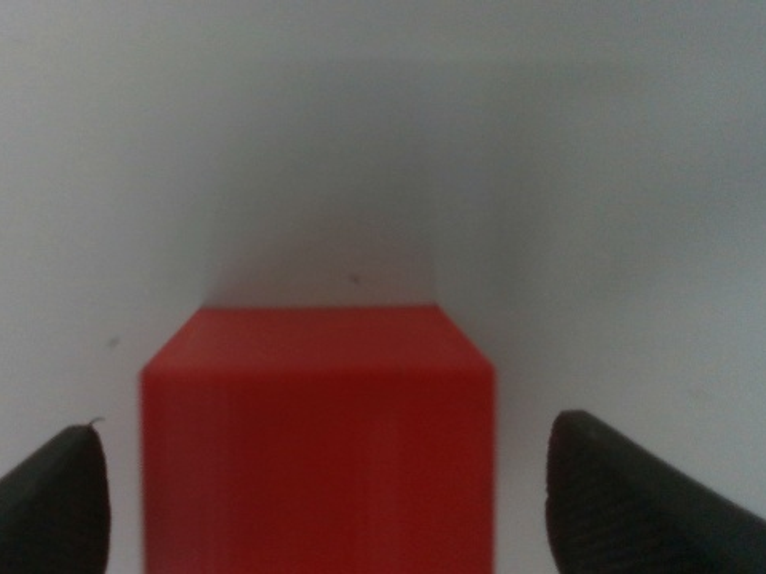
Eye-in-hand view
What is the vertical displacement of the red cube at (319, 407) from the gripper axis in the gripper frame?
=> 14 millimetres up
